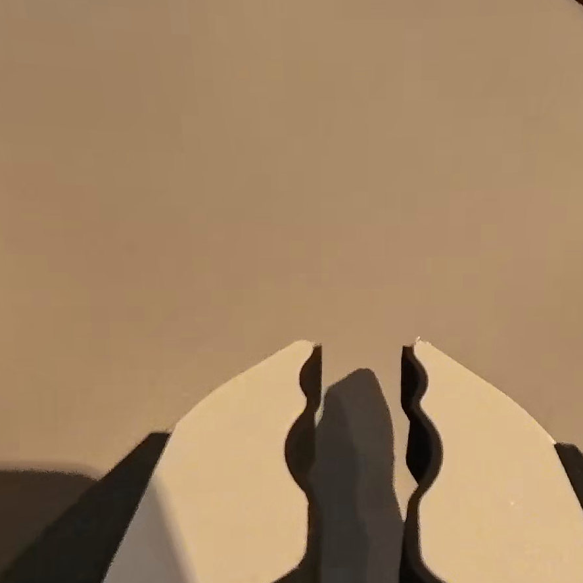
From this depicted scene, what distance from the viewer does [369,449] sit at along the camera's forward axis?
0.151m

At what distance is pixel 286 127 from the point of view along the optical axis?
0.200 meters

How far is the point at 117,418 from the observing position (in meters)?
0.143

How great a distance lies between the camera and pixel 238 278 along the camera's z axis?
0.554ft

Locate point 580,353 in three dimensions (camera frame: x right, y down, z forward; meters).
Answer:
(0.108, 0.024, 0.182)

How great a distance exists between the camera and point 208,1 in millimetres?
218

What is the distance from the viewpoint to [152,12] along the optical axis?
0.209 metres

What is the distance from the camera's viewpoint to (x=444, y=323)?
17.7cm

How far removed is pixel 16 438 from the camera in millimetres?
136

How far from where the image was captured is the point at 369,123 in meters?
0.209
